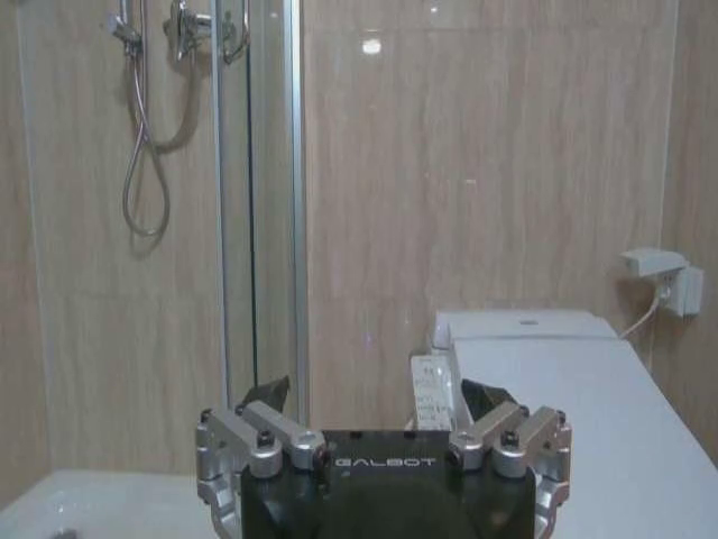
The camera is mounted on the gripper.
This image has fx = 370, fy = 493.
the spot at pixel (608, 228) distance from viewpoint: 41.8 inches
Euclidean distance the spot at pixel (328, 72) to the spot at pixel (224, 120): 19.6 inches
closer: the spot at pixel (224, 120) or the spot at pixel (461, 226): the spot at pixel (224, 120)
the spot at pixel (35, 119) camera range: 43.8 inches
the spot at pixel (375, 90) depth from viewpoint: 42.7 inches
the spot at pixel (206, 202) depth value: 43.0 inches
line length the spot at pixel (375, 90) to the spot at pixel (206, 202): 22.3 inches
